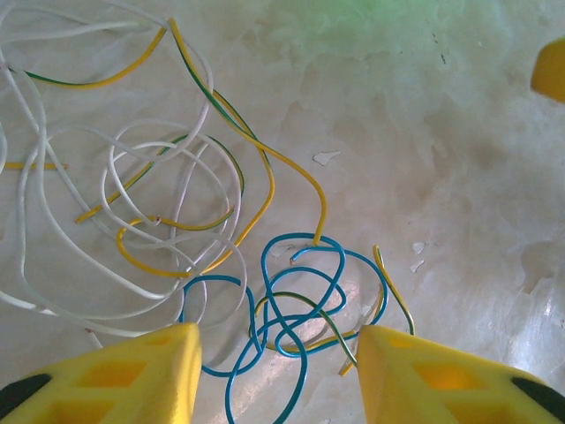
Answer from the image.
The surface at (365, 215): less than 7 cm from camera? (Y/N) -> N
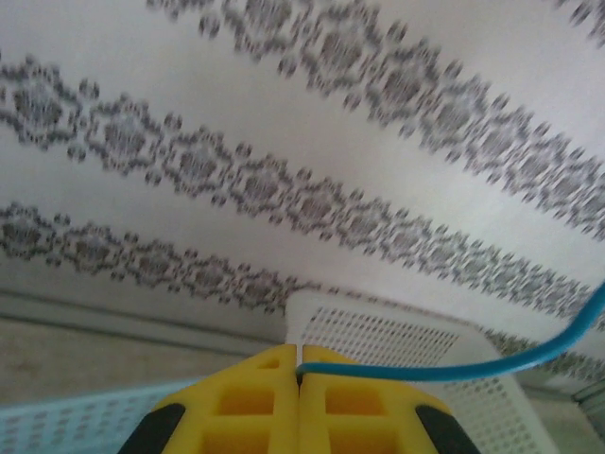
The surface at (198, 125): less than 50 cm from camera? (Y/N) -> Y
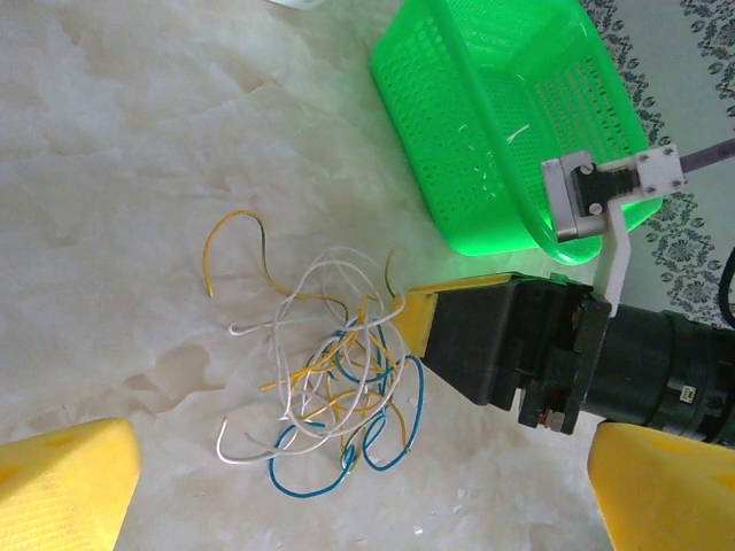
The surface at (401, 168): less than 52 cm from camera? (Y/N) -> Y
